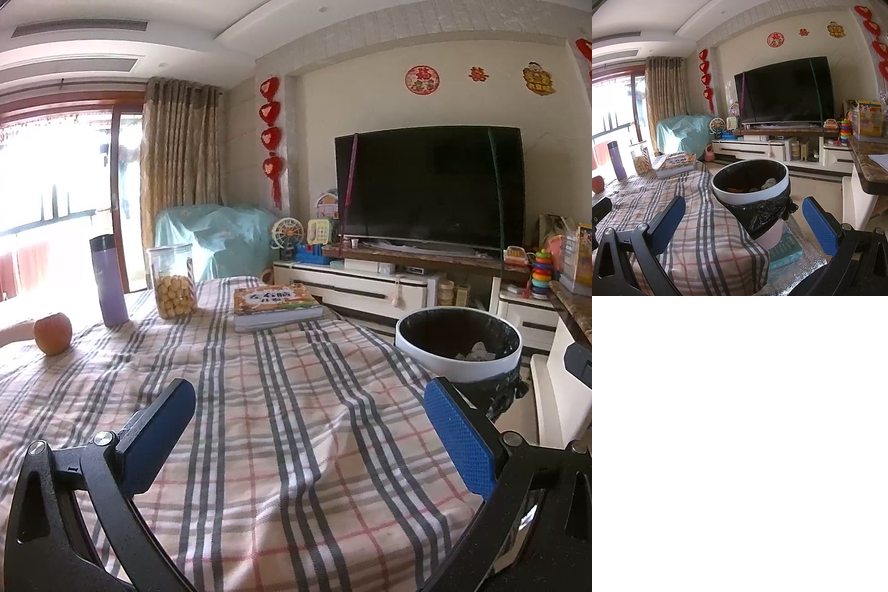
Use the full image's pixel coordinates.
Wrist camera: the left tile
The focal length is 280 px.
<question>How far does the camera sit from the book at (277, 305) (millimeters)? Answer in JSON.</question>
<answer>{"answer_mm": 523}</answer>
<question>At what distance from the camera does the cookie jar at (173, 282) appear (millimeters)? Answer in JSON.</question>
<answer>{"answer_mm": 542}</answer>
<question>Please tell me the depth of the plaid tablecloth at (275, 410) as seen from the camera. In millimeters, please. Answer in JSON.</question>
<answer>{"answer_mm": 274}</answer>
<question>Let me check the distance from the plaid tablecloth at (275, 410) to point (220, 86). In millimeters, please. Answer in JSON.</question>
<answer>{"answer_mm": 3314}</answer>
